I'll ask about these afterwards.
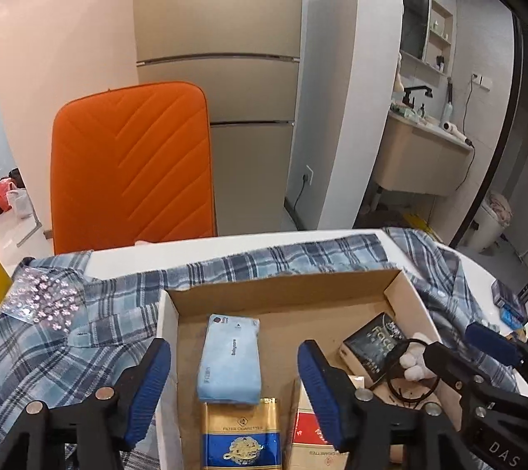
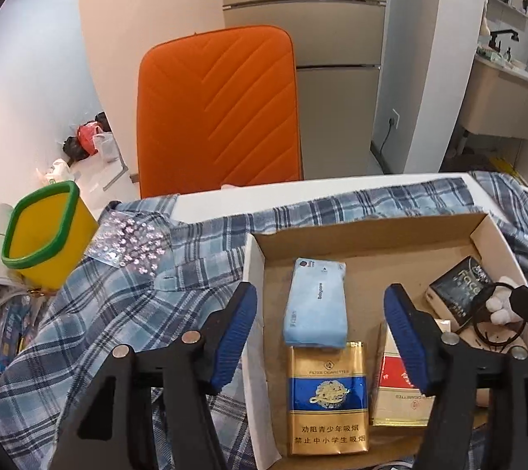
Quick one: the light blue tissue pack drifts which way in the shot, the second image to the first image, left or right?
Left
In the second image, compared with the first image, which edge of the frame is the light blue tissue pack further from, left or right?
Left
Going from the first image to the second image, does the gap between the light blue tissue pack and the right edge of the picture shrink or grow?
Shrink
